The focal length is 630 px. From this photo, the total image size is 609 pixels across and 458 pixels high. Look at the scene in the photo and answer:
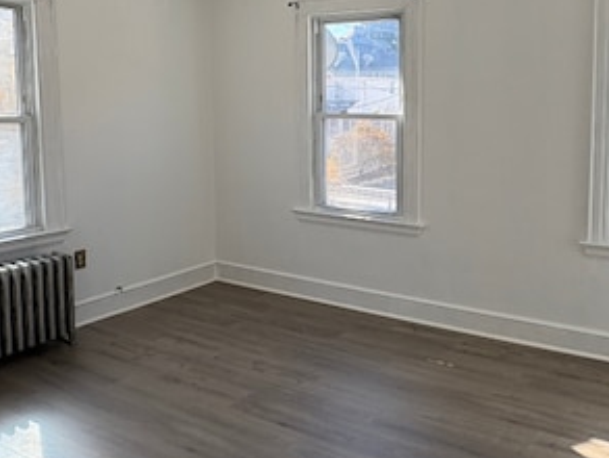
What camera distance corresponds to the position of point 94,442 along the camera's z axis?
3.05 m

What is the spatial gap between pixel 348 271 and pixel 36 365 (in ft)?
6.62

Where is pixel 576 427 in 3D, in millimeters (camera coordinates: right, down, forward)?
(1265, 905, 2886)

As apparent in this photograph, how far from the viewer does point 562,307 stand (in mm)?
3684

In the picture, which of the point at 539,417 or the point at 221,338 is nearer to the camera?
the point at 539,417

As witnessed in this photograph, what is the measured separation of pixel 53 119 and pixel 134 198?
0.84 m

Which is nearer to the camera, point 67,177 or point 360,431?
point 360,431

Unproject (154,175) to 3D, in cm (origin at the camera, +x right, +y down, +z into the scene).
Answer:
(-109, -42, 485)

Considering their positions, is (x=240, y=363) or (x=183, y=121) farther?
(x=183, y=121)

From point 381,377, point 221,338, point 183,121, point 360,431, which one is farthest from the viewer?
point 183,121

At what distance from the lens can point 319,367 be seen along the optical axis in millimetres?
3693

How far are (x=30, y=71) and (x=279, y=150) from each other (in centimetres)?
173

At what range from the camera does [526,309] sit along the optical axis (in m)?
3.83

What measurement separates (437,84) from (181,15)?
210 cm

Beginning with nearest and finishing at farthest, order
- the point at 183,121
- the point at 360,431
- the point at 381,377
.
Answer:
1. the point at 360,431
2. the point at 381,377
3. the point at 183,121

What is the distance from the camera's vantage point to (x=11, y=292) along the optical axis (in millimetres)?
3879

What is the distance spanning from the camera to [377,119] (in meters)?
4.27

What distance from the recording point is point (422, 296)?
4.27 metres

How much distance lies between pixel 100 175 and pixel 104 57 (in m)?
0.81

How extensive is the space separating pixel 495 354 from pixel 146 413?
76.5 inches

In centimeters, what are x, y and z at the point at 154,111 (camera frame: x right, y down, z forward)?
(-108, -89, 475)

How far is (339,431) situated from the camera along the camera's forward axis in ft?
9.84

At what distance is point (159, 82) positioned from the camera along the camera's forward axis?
4.72 metres
